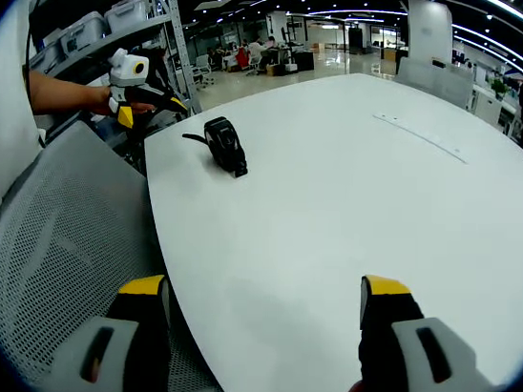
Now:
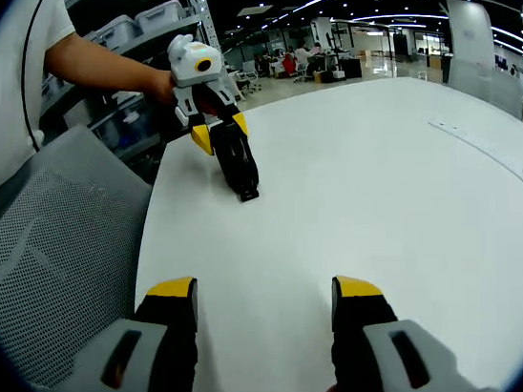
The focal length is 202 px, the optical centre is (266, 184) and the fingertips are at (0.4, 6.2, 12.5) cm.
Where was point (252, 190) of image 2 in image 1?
[243, 168]
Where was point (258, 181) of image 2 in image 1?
[245, 162]
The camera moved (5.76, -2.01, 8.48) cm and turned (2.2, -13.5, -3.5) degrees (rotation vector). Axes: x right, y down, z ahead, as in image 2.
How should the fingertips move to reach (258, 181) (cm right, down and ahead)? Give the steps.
Same point in image 1: (245, 162)
Lens distortion: small
Corrected for the turn = (245, 162) rotated by (-2.2, 13.5, 3.5) degrees = (294, 170)
Disparity in x = 294 - 258 = 36 px
Pixels from centre = 294 - 266 = 28 px
Depth = (focal length × move right - pixels from centre × move ahead) / disparity = (202 × 5.76 - 28 × 8.48) / 36 = (1163.52 - 237.44) / 36 = 926.08 / 36 = 25.7 cm
Right of the camera = (x - centre x) × depth / focal length = (258 - 266) × 25.7 / 202 = -1.0 cm
Down from the camera = (y - centre y) × depth / focal length = (181 - 184) × 25.7 / 202 = -0.4 cm
Offset = (right, down, depth) - fingertips = (-1.0, -0.4, 25.7) - (0.4, 6.2, 12.5) = (-1.4, -6.6, 13.2) cm
Between the fingers? no
